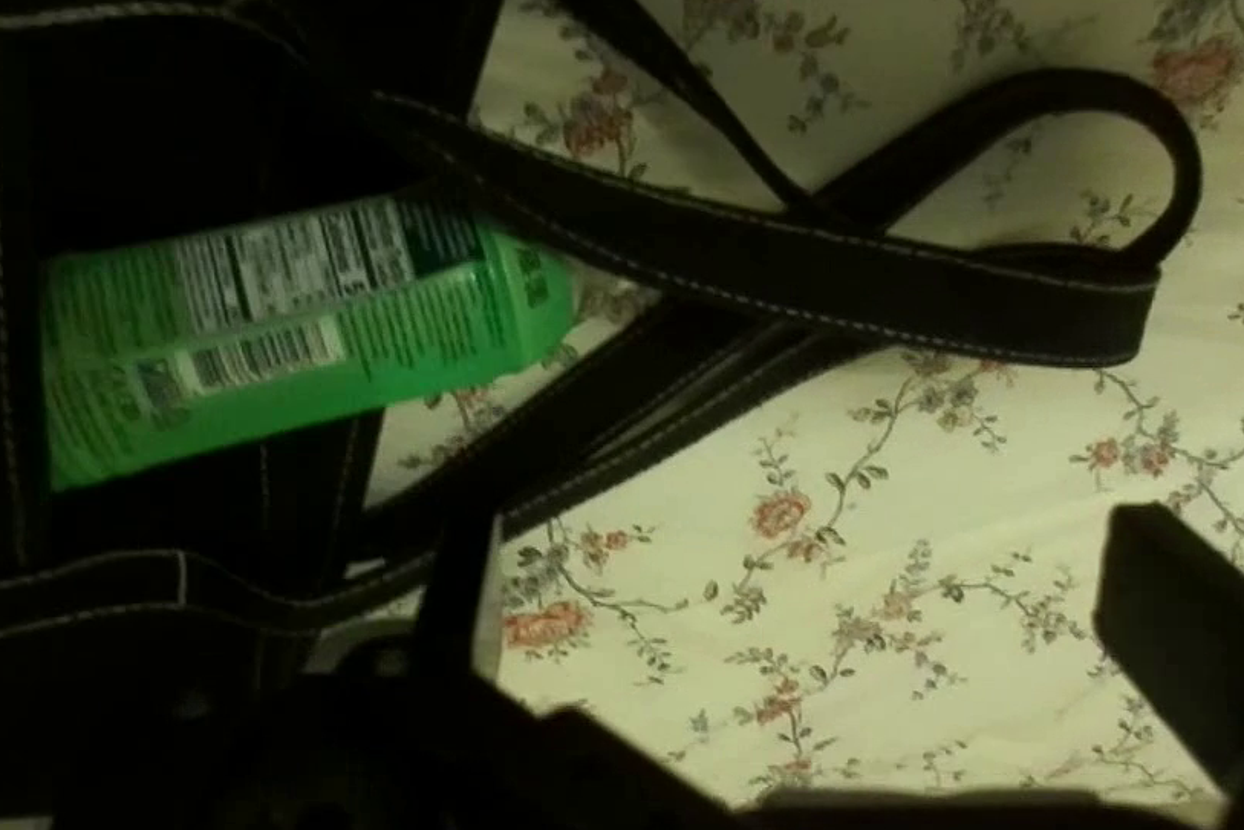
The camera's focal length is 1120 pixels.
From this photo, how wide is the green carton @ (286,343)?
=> ~6.0 centimeters.
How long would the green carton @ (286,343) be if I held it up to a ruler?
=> ~14.6 centimeters.
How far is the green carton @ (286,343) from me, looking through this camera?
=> ~31.1 centimeters.
